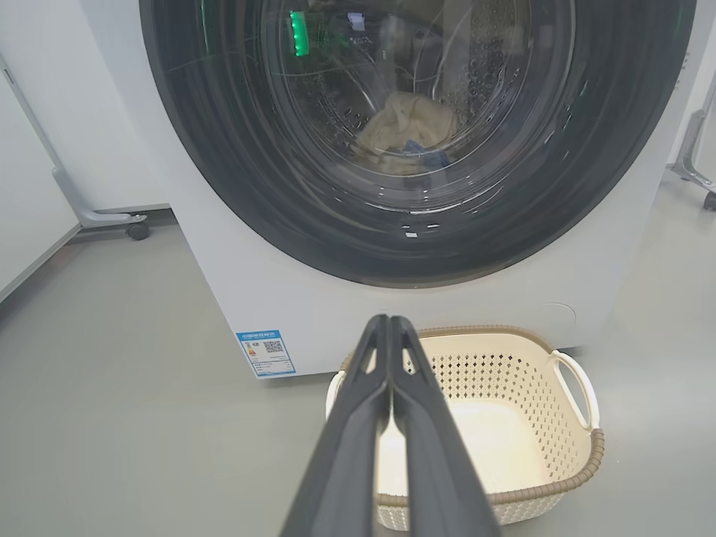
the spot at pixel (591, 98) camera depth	14 in
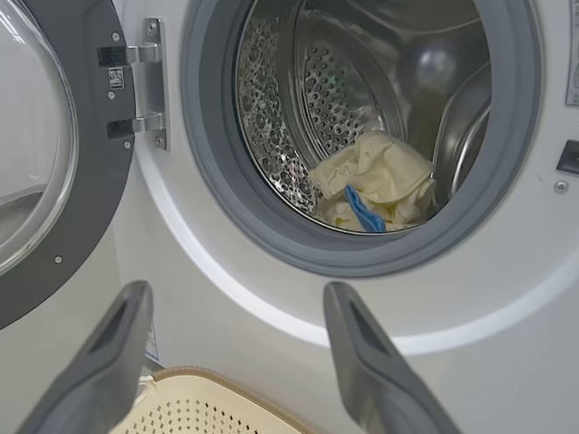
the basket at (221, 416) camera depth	20 in
